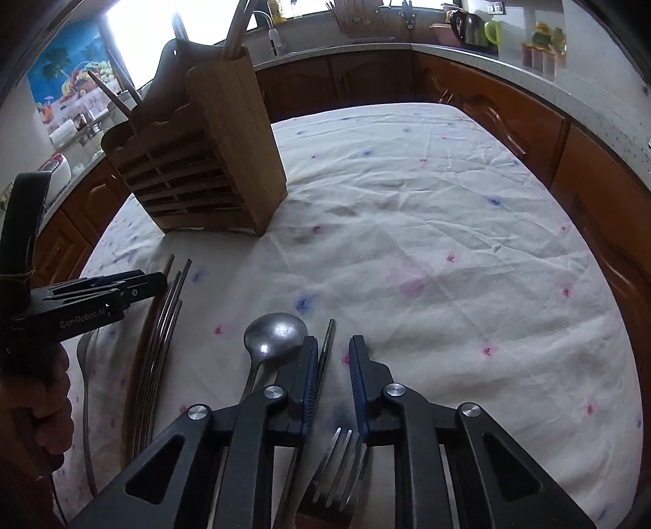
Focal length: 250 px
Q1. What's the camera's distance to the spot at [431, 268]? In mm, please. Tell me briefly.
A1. Along the camera's viewing axis, the spot at [431, 268] is 134 mm out.

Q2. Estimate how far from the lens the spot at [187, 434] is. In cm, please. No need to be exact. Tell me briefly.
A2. The camera sees the spot at [187, 434] at a depth of 5 cm.

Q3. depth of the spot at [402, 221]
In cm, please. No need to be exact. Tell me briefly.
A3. The estimated depth of the spot at [402, 221] from the camera is 16 cm.

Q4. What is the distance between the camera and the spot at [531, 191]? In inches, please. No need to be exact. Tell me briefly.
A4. From the viewpoint of this photo, the spot at [531, 191] is 6 in away.

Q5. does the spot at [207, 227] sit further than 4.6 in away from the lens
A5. yep

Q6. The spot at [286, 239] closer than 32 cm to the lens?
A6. yep

